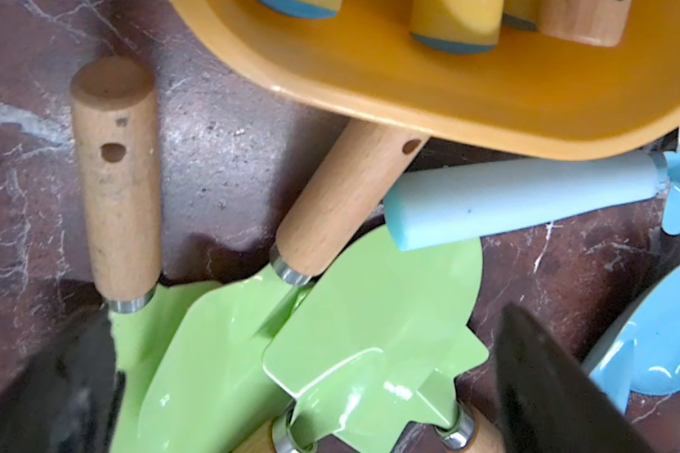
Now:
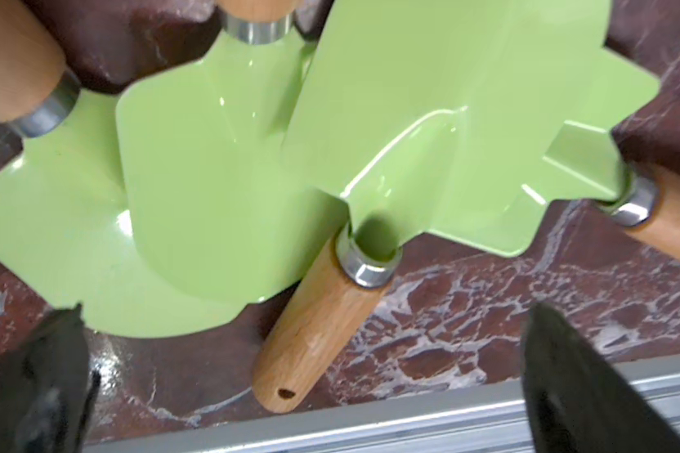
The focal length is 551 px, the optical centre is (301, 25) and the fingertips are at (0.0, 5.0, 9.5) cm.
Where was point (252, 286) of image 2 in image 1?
out of view
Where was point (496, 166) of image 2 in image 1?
[387, 392]
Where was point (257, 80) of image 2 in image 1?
[270, 301]
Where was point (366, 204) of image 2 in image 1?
[304, 403]
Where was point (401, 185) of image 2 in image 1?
[328, 394]
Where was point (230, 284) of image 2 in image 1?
[174, 451]
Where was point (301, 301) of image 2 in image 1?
out of view
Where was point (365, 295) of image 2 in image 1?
out of view
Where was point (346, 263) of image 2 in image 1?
[279, 448]
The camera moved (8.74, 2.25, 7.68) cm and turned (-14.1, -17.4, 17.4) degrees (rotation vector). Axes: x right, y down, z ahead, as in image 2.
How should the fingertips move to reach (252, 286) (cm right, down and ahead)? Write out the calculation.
Same point in image 1: out of view, so can't triangulate
Depth ≈ 18.3 cm
Right of the camera ≈ -1.6 cm
Down from the camera ≈ 8.1 cm
Offset = (right, down, depth) - fingertips = (-1.6, 8.1, 18.3) - (0.0, 5.0, 9.5) = (-1.6, 3.1, 8.8) cm
Between the fingers? no
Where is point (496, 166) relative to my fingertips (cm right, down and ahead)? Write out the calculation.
Same point in image 1: (387, 392)
Lens distortion: small
Corrected for the turn = (387, 392) rotated by (14.1, 17.4, -17.4) degrees = (640, 187)
Disparity in x = 640 - 496 = 144 px
Pixels from centre = 640 - 301 = 339 px
Depth = (focal length · move right - pixels from centre · move ahead) / disparity = (551 · 8.74 - 339 · 7.68) / 144 = (4815.74 - 2603.52) / 144 = 2212.22 / 144 = 15.4 cm
Right of the camera ≈ 5.5 cm
Down from the camera ≈ 3.7 cm
Offset = (right, down, depth) - fingertips = (5.5, 3.7, 15.4) - (0.0, 5.0, 9.5) = (5.5, -1.3, 5.9) cm
Between the fingers? no
